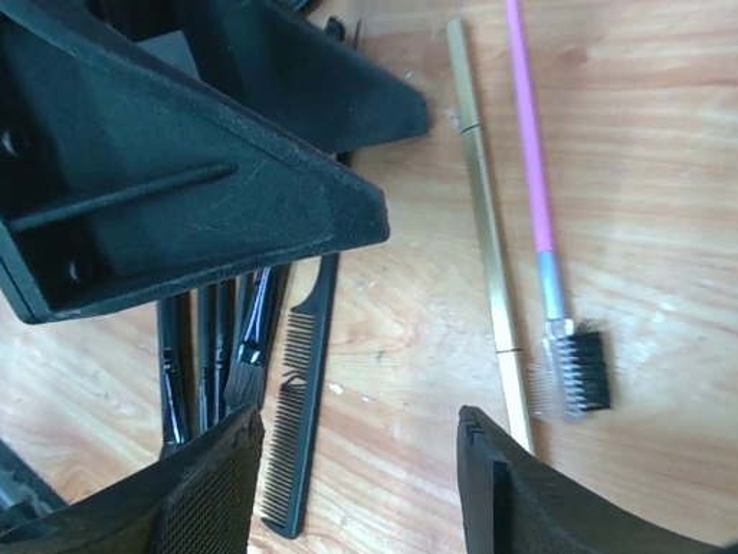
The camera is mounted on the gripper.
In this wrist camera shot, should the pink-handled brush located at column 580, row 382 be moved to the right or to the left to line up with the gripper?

left

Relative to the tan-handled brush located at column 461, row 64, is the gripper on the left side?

yes

